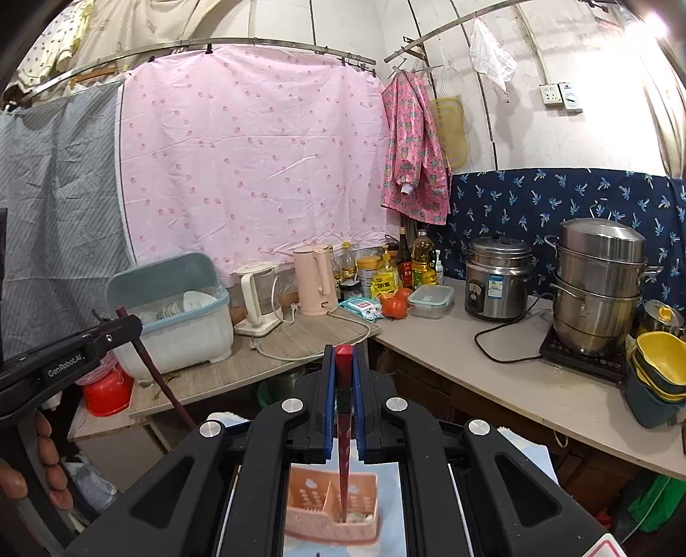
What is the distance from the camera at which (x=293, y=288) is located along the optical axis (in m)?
1.08

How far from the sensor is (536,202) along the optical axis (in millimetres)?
775

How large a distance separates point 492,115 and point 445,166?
1.188ft

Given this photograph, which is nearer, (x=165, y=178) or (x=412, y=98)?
(x=165, y=178)

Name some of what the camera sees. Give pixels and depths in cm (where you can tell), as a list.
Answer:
- stacked steel steamer pot (600, 282)
- rice cooker (497, 279): 75.0 cm
- red chopstick (344, 398)

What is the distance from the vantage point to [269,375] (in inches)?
26.17

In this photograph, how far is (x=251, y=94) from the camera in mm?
775

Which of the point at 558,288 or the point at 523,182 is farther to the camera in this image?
the point at 523,182

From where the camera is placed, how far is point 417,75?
1003 mm

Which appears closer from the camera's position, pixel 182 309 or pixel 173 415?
pixel 173 415

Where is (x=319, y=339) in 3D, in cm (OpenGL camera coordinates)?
(-8.1, -15.9, -81.3)

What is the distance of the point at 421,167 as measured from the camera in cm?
106.4

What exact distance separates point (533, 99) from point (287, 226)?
1.20 m

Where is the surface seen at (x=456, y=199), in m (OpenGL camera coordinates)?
(0.514, 0.408, -1.105)

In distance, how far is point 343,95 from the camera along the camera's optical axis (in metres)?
1.01

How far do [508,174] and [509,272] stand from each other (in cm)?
43.5

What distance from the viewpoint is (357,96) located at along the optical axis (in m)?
1.04

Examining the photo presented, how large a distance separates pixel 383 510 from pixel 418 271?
937 mm
